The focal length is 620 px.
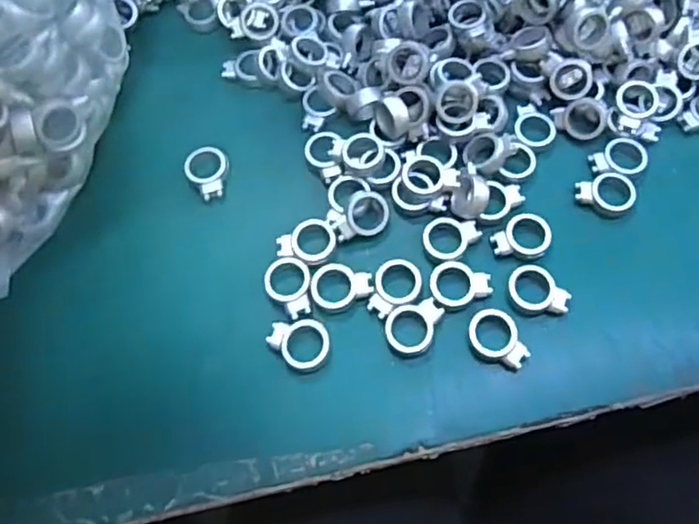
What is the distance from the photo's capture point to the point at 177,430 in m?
0.344

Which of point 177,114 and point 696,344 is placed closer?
point 696,344

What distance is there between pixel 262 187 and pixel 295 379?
0.407 feet

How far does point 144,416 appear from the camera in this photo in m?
0.347

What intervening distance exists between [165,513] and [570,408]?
21.0 centimetres

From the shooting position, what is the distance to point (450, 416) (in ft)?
1.097

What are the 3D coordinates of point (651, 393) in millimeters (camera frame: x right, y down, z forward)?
(159, 67, 330)

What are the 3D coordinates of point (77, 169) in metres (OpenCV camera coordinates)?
(-0.164, -0.058, 0.379)

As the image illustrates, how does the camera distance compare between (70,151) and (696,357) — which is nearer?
(696,357)

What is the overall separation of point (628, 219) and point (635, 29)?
122mm

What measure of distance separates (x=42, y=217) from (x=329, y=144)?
177mm

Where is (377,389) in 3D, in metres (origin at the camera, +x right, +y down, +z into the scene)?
(0.016, 0.065, 0.340)

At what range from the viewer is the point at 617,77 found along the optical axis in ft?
1.243

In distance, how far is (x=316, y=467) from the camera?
1.089 ft

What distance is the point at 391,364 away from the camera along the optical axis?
343mm

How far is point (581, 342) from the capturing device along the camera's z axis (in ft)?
1.120

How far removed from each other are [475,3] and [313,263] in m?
0.202

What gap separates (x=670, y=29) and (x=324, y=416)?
315 millimetres

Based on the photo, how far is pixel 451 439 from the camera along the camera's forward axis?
0.331 m

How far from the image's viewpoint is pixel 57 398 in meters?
0.353

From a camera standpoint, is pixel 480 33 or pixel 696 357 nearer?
pixel 696 357
